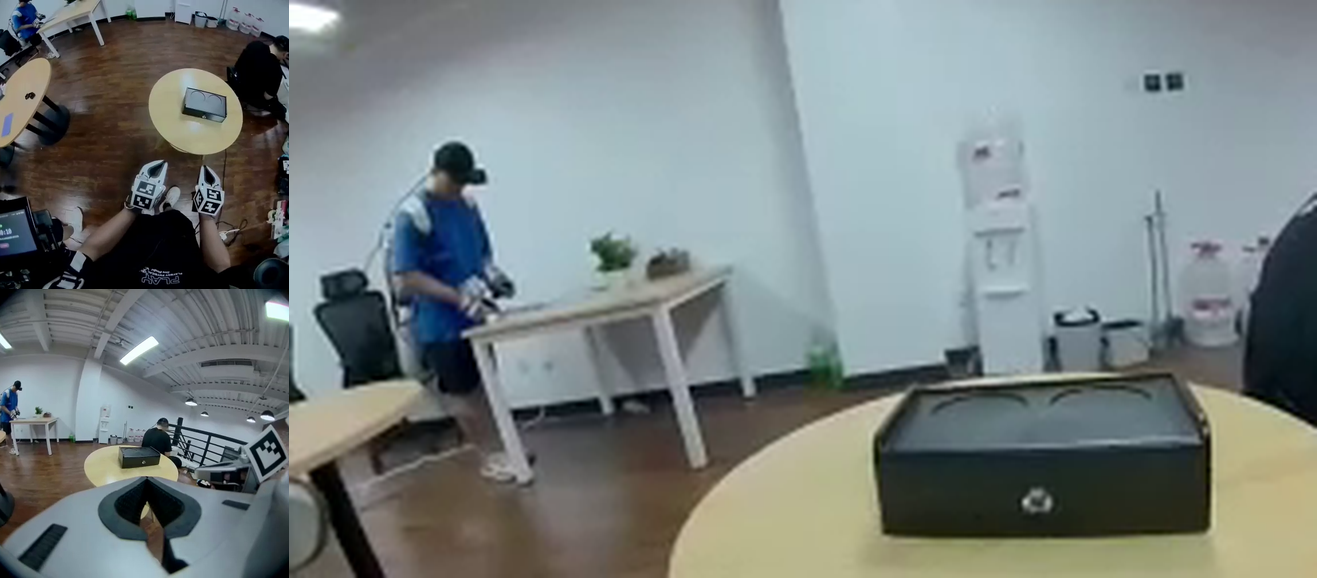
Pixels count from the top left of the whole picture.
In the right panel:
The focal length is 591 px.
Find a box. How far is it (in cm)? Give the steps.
Position in the image: (1047, 457)
Opposite edges: (875, 457), (1208, 457)
Size in the image = 1208 - 875 = 333 px
True size ~ 23.0 cm
Depth = focal length * true size / size in the image = 591 * 23.0 / 333 = 40.8 cm
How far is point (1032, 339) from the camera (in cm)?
266.3
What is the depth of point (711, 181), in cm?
293.5
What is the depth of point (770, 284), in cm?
305.3
